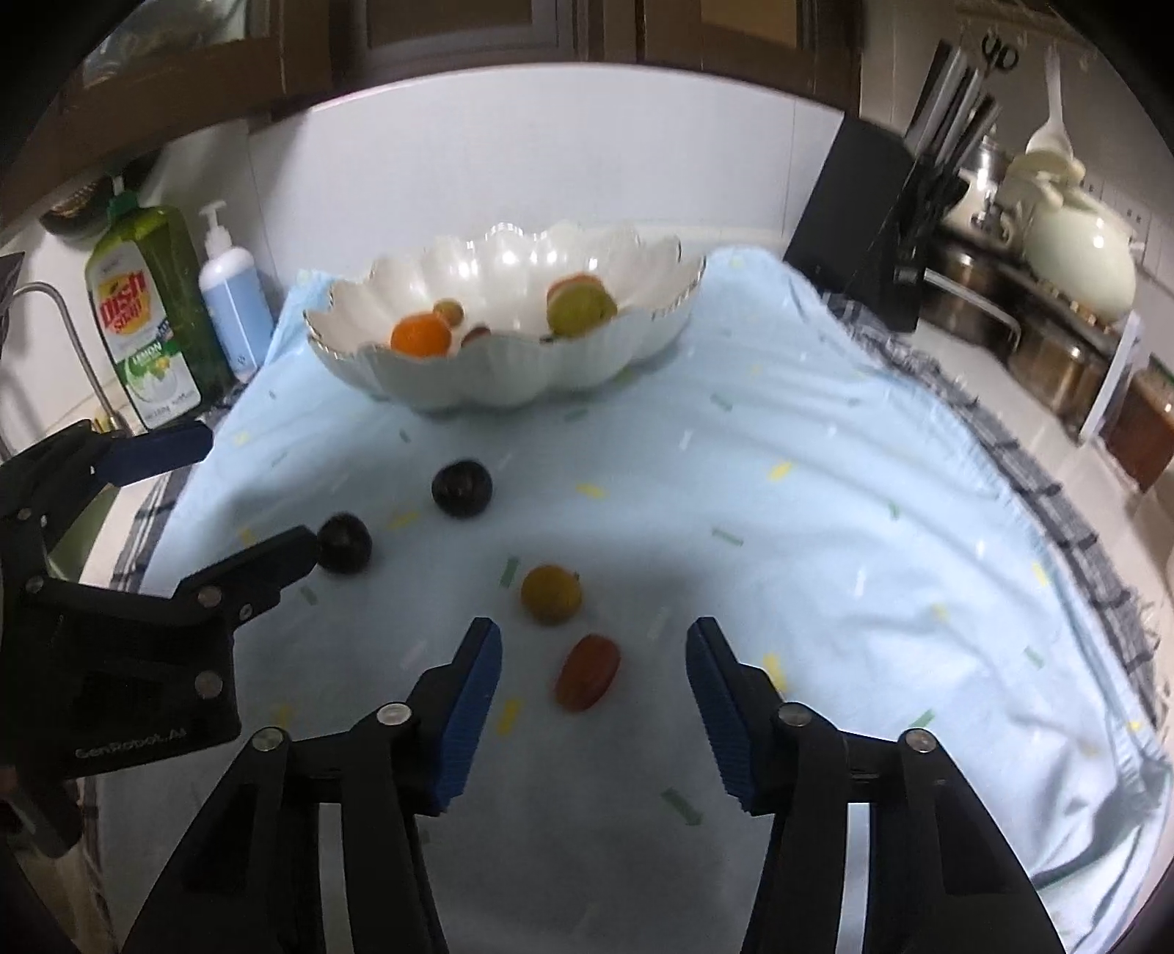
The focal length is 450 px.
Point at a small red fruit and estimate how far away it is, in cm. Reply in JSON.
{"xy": [587, 672], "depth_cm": 14.6}
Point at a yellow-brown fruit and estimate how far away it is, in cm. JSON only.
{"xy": [551, 593], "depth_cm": 16.3}
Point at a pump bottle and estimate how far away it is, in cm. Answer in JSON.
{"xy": [235, 301], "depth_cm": 28.1}
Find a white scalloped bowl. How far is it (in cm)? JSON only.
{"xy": [513, 374], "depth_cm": 21.4}
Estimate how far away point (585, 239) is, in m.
0.372
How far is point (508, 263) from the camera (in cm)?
38.3
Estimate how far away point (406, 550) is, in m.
0.196
